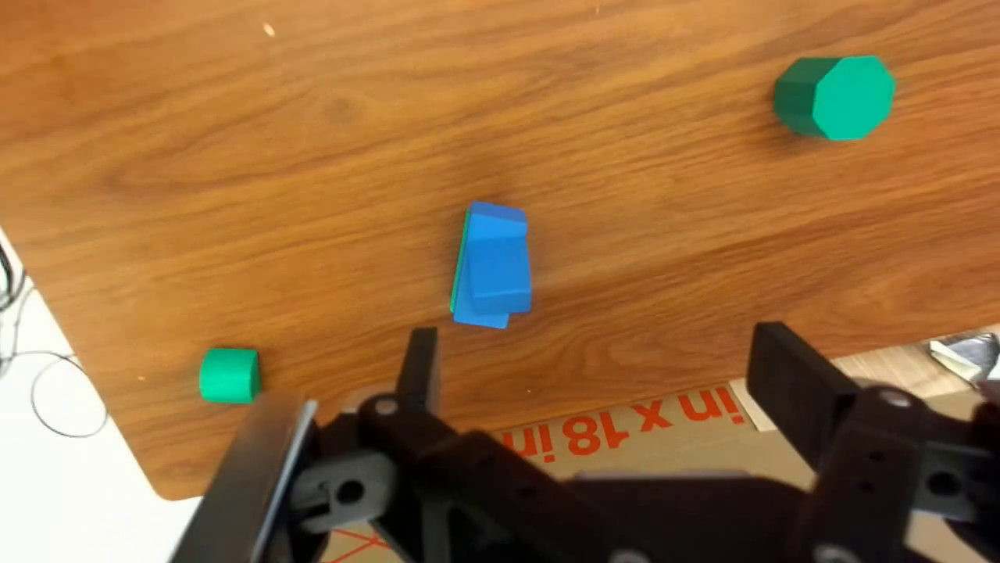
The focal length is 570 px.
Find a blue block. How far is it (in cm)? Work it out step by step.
Pixel: (494, 255)
Edge pixels: (496, 238), (501, 312)
Apparent size = √((501 − 496)² + (312 − 238)²) = 74 px
Real size ≈ 4.0 cm
Distance from the camera = focal length × real size / apparent size = 570 × 4.0 / 74 = 30.8 cm
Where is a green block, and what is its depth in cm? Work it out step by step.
Pixel: (834, 92)
Edge pixels: (833, 58), (836, 140)
Apparent size = √((836 − 833)² + (140 − 58)²) = 82 px
Real size ≈ 3.8 cm
Distance from the camera = focal length × real size / apparent size = 570 × 3.8 / 82 = 26.4 cm
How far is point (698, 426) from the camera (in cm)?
34.4
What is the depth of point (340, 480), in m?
0.104
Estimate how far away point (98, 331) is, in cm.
35.2
